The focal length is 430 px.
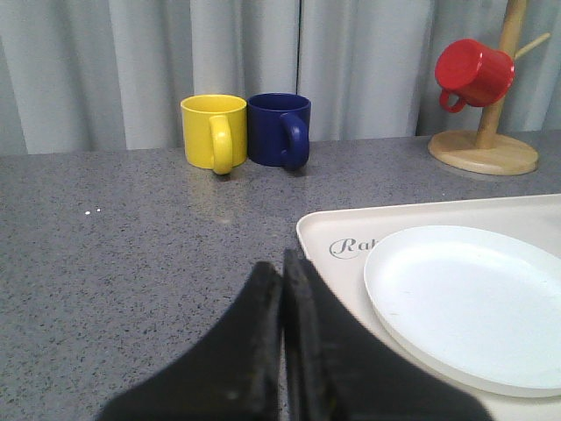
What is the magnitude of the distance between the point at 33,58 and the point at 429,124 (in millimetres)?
596

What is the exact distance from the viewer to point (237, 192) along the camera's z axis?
526 mm

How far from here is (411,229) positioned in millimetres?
415

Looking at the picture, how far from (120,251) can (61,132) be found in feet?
0.97

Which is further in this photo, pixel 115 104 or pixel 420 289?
pixel 115 104

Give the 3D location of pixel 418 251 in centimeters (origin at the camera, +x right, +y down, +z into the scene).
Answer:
(13.0, 5.7, 40.9)

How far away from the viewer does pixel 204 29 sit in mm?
588

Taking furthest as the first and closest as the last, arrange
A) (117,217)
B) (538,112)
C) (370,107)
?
1. (538,112)
2. (370,107)
3. (117,217)

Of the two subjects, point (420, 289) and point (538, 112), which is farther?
point (538, 112)

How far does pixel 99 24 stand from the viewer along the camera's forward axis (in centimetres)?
58.4

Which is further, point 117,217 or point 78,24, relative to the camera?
point 78,24

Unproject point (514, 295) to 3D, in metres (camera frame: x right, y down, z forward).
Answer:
(0.195, 0.087, 0.363)

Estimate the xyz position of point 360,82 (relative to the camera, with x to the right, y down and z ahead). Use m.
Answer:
(0.122, -0.166, 0.660)

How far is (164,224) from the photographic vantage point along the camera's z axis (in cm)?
45.9

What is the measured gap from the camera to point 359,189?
0.54m

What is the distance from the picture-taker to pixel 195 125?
558 millimetres

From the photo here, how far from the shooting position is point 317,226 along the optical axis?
1.488ft

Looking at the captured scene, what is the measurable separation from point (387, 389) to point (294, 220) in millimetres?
409

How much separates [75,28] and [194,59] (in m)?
0.16

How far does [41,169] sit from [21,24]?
0.18m

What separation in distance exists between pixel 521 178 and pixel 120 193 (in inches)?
20.13

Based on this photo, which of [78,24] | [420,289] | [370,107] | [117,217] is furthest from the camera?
[370,107]

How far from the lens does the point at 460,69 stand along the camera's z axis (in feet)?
1.75
